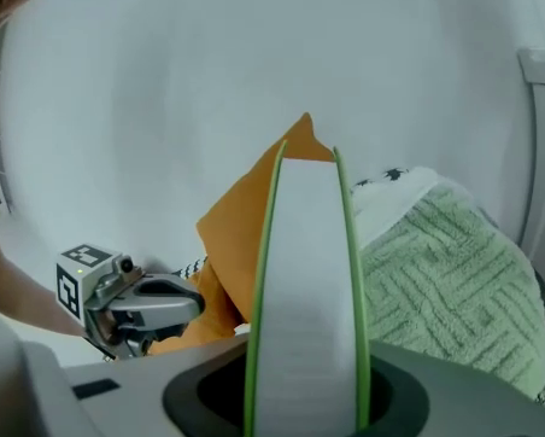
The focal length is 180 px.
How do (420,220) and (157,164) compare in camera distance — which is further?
(157,164)

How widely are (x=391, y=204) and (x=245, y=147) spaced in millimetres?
327

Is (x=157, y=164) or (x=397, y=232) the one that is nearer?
(x=397, y=232)

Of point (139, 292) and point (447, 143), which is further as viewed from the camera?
point (447, 143)

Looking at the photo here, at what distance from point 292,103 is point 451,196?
1.036 feet

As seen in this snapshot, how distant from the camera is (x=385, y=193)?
0.644 feet

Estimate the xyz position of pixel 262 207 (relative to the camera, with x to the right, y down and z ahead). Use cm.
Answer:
(-1.9, -2.1, 33.9)

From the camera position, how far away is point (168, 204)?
551 mm

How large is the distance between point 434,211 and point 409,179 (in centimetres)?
5.3

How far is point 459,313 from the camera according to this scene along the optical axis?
9.1 centimetres

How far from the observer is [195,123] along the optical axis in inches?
15.62

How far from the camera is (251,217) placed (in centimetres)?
35.2

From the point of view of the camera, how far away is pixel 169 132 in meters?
0.42

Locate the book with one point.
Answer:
(303, 293)

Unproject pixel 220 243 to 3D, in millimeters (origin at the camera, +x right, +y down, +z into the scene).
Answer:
(-120, 54, 411)

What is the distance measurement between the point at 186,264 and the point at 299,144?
2.113ft

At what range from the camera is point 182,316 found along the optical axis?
16.6 centimetres

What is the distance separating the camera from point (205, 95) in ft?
1.18
